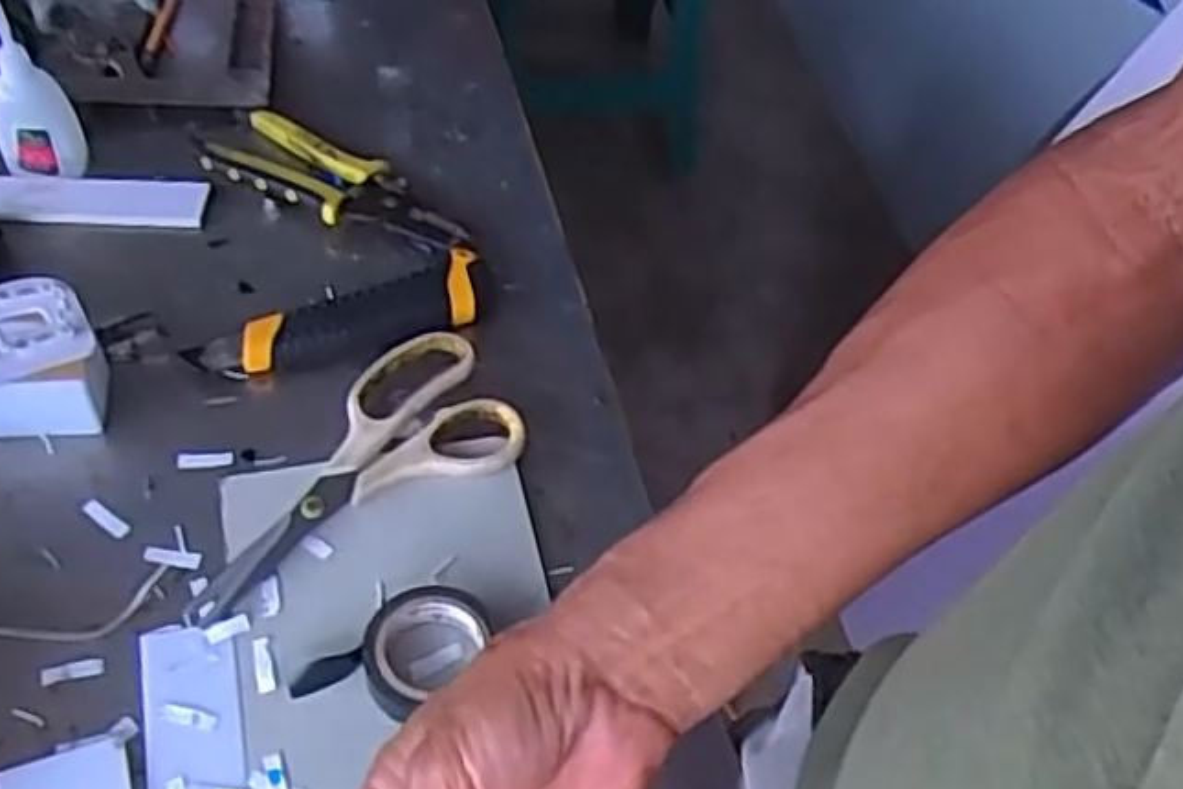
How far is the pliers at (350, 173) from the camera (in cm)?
67.9
